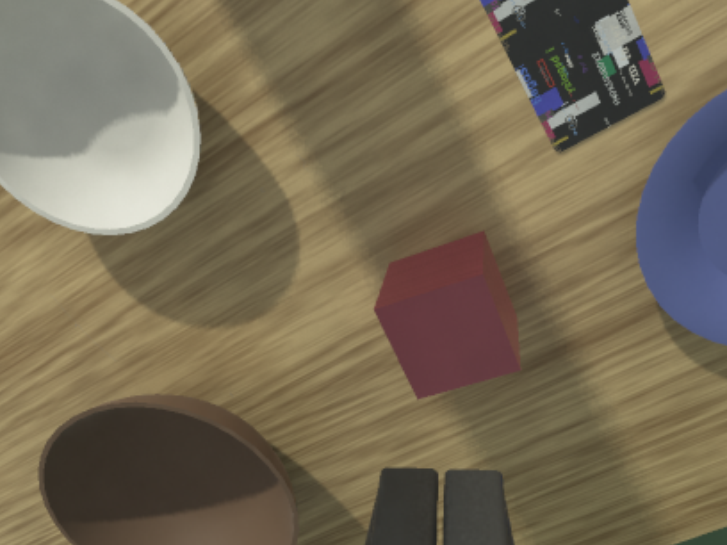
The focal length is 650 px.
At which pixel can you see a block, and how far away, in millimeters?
(449, 317), 291 millimeters

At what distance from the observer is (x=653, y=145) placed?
294 millimetres

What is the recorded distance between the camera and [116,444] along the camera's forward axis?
41.4cm

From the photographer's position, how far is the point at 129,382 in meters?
0.406

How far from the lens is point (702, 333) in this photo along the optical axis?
312 millimetres

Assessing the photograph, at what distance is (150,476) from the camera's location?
430 mm

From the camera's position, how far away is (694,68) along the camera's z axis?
27.7cm

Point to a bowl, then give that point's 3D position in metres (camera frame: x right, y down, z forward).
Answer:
[75,105], at (-0.135, -0.079, 0.333)

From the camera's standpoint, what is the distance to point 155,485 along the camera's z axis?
433 millimetres

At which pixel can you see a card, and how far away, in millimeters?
(569, 31), 280 millimeters
